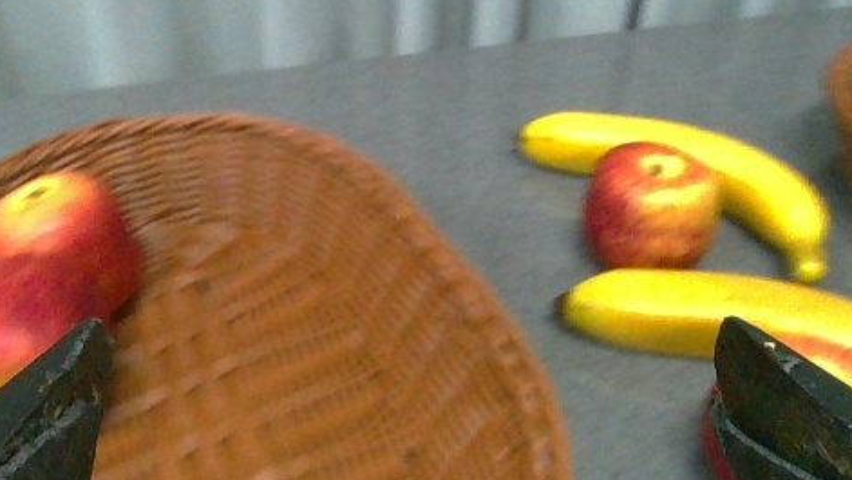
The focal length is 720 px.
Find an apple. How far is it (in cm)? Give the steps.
Position in the image: (652, 205)
Endpoints: (583, 204), (720, 204)
Apparent span = 720 − 583 = 137 px
True span ≈ 6.7 cm
Distance from the camera = focal length × true span ÷ apparent span = 720 × 6.7 ÷ 137 = 35.2 cm
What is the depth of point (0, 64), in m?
0.607
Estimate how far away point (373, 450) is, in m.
0.289
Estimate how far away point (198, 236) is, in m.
0.399
